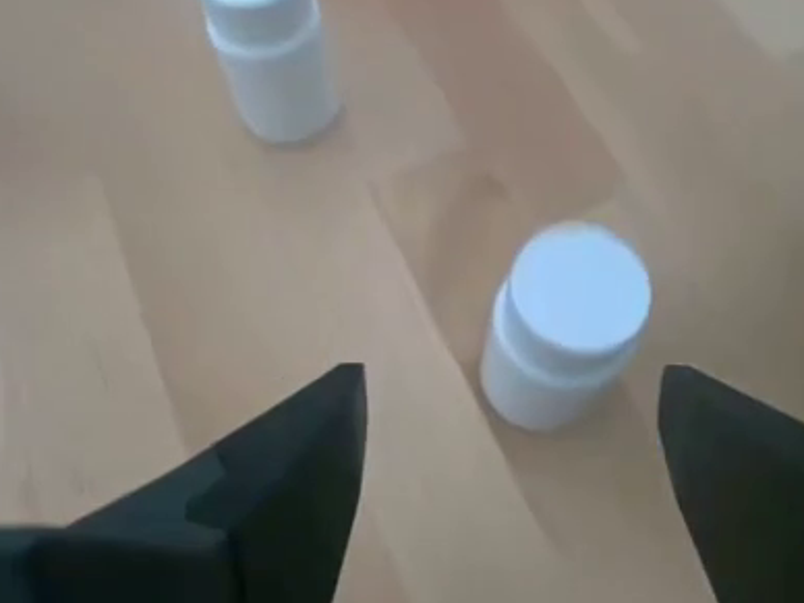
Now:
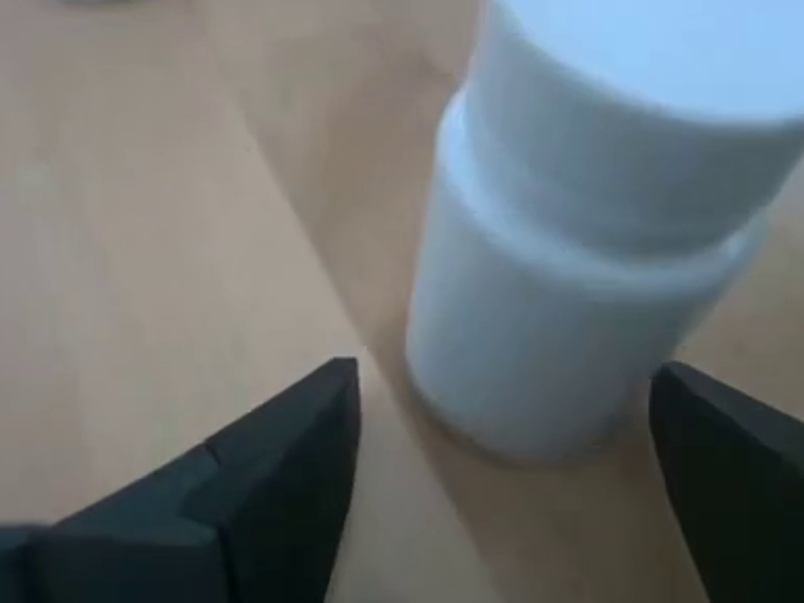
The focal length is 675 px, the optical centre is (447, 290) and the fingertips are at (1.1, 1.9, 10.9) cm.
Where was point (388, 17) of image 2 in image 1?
[470, 144]
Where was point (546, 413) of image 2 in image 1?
[544, 417]
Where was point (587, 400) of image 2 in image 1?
[562, 415]
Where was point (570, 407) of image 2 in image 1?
[555, 416]
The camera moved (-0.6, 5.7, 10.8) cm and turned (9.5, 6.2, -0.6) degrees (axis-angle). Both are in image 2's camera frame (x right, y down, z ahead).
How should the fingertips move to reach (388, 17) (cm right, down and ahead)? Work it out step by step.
Match in image 1: (470, 144)
Lens distortion: small
With the camera's turn undone = (470, 144) rotated by (-9.5, -6.2, 0.6) degrees = (398, 258)
Shift in y = 258 - 17 = 241 px
Pixels from centre = 258 - 290 = -32 px
Depth = (focal length * move down - pixels from centre * move ahead) / shift = (675 * 5.7 - (-32) * 10.8) / 241 = (3847.5 - (-345.6)) / 241 = 4193.1 / 241 = 17.4 cm
Right of the camera = (x - centre x) * depth / focal length = (388 - 447) * 17.4 / 675 = -1.5 cm
Down from the camera = (y - centre y) * depth / focal length = (17 - 290) * 17.4 / 675 = -7.0 cm
From the fingertips = (right, down, depth) - fingertips = (-1.5, -7.0, 17.4) - (1.1, 1.9, 10.9) = (-2.6, -8.9, 6.5) cm
If I closed now, would that point be between the fingertips? no
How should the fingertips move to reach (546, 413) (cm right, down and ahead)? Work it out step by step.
Match in image 1: (544, 417)
Lens distortion: small
With the camera's turn undone = (544, 417) rotated by (-9.5, -6.2, 0.6) degrees = (471, 537)
Shift in y = 537 - 413 = 124 px
Pixels from centre = 537 - 290 = 247 px
Depth = (focal length * move down - pixels from centre * move ahead) / shift = (675 * 5.7 - 247 * 10.8) / 124 = (3847.5 - 2667.6) / 124 = 1179.9 / 124 = 9.5 cm
Right of the camera = (x - centre x) * depth / focal length = (546 - 447) * 9.5 / 675 = 1.4 cm
Down from the camera = (y - centre y) * depth / focal length = (413 - 290) * 9.5 / 675 = 1.7 cm
From the fingertips = (right, down, depth) - fingertips = (1.4, 1.7, 9.5) - (1.1, 1.9, 10.9) = (0.3, -0.2, -1.4) cm
If I closed now, would that point be between the fingertips? yes
